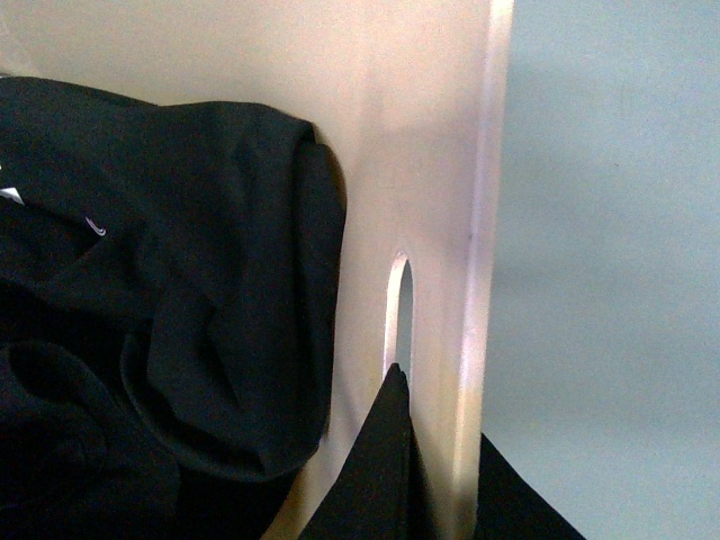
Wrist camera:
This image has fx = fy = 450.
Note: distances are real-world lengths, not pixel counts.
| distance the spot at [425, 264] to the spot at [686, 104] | 34.8cm |
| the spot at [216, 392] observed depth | 17.5cm |
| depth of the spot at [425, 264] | 8.3cm |
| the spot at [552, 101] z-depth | 30.4cm |
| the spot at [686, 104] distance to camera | 32.1cm |
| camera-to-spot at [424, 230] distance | 8.5cm |
